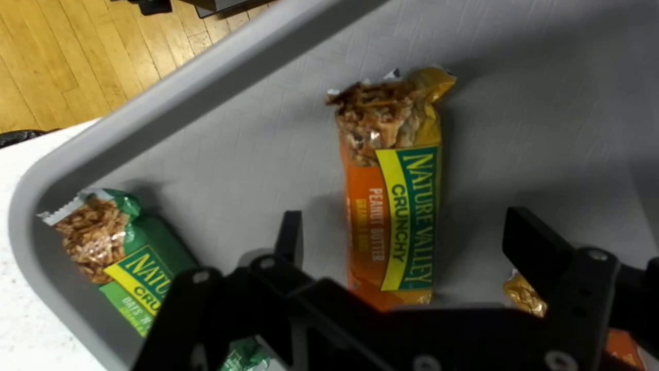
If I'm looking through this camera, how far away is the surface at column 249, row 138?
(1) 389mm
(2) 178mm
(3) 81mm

(2)

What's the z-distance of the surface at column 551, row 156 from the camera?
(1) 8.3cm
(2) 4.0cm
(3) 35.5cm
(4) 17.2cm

(4)

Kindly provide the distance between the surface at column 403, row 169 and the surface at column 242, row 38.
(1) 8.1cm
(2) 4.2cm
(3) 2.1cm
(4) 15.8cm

(1)

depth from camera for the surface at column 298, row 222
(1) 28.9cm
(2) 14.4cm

(2)

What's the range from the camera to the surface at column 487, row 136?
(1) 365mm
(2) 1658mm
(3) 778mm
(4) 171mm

(4)

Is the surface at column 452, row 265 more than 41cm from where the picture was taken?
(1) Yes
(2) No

(2)

